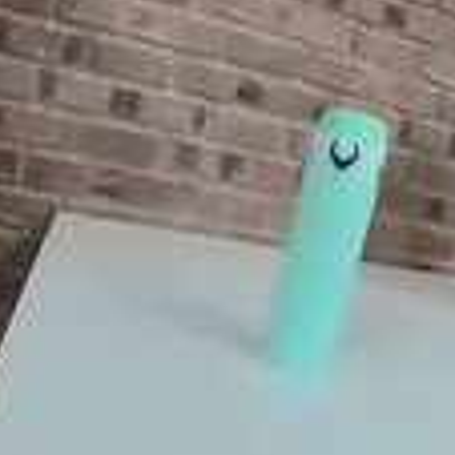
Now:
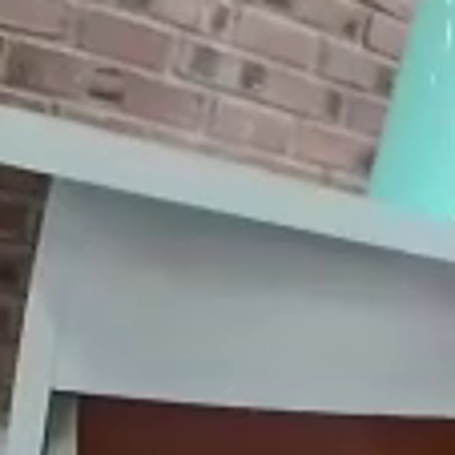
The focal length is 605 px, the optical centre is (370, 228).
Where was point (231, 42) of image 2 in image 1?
[210, 137]
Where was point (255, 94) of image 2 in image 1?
[234, 179]
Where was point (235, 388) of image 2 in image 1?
out of view
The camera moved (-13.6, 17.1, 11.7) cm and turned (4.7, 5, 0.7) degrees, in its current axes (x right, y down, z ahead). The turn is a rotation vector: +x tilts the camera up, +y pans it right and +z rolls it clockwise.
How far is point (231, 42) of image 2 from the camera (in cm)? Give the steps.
In image 1: (210, 137)
Lens distortion: too large to triangulate
Depth ≈ 71.8 cm
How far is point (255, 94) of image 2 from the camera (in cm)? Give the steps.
In image 1: (234, 179)
Lens distortion: small
With the camera's turn undone = (234, 179) rotated by (-4.7, -5, -0.7) degrees = (177, 230)
Disparity in y = 230 - 94 = 136 px
Pixels from centre = 230 - 228 = 2 px
Depth = (focal length * move down - pixels from centre * move ahead) / disparity = (605 * 17.1 - 2 * 11.7) / 136 = (10345.5 - 23.4) / 136 = 10322.1 / 136 = 75.9 cm
